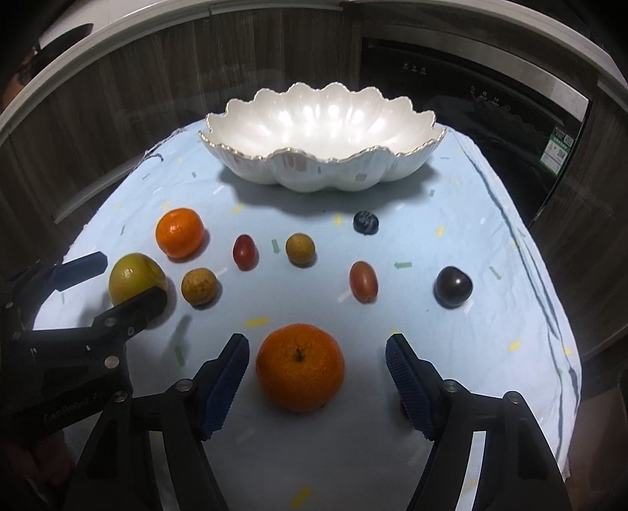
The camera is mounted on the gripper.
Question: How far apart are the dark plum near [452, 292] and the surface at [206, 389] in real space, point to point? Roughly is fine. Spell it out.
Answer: One hundred fifty-five millimetres

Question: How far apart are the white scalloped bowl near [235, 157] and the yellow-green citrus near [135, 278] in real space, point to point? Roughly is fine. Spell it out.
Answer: One hundred twenty-two millimetres

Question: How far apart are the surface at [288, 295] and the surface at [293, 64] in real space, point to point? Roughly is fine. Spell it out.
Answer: Six hundred thirty-nine millimetres

